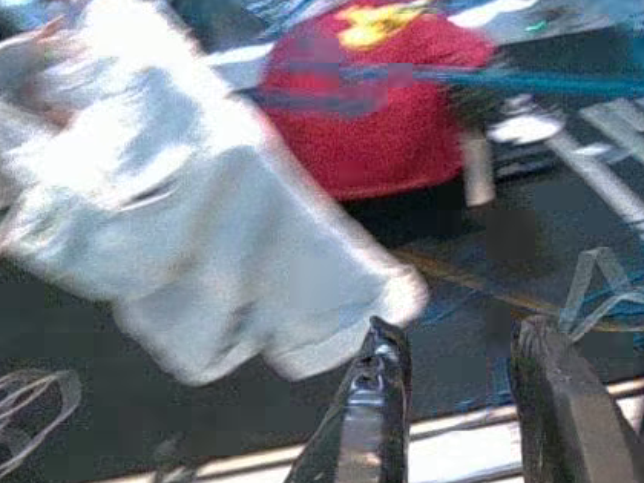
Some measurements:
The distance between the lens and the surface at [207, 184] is 39.3 centimeters.
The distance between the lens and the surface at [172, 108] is 39.3 centimeters.
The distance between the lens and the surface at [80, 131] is 42.1 centimeters.
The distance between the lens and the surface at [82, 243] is 41.5 centimeters.
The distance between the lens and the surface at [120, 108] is 40.8 centimeters.
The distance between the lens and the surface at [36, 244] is 41.4 centimeters.
